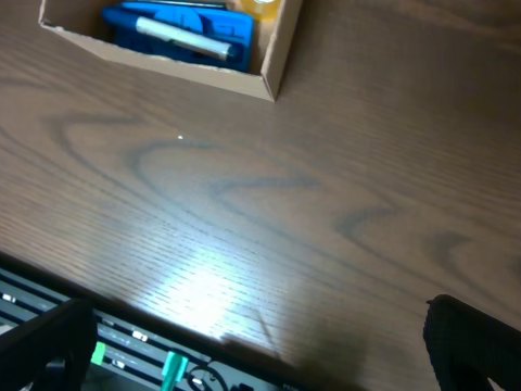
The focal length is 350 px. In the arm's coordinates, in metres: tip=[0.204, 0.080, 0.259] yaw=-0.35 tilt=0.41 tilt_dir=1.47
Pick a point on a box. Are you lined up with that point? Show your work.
Box: pixel (70, 16)
Spot straight below the gripper: (286, 218)
Gap right in the image ≈ -0.187 m
Gap up in the image ≈ 0.182 m
Image right, in the arm's axes = (cos(yaw), sin(yaw)) = (cos(-0.35), sin(-0.35)) = (0.939, -0.343)
Image up, in the arm's axes = (-sin(yaw), cos(yaw)) = (0.343, 0.939)
Move = gap right × image right + gap up × image up = -0.187 × (0.939, -0.343) + 0.182 × (0.343, 0.939) = (-0.113, 0.235) m
New position = tip + move = (0.204, 0.080) + (-0.113, 0.235) = (0.091, 0.315) m
Length of the move = √((-0.113)² + 0.235²) = 0.261 m
Lined up (within 0.02 m)? 0.261 ≥ 0.02, so no
